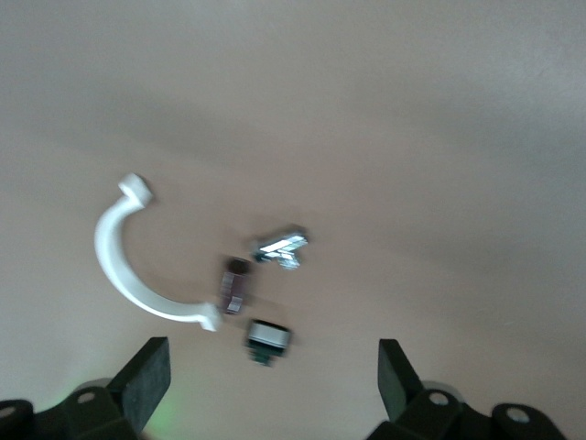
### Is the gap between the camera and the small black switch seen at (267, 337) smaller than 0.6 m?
Yes.

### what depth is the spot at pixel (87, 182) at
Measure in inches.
15.2 in.

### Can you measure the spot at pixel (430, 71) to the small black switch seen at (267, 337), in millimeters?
328 mm.

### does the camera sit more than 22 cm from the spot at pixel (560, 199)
Yes.

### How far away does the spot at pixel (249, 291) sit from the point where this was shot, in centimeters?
42.3 cm.

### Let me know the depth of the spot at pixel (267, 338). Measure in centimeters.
42.3 cm.

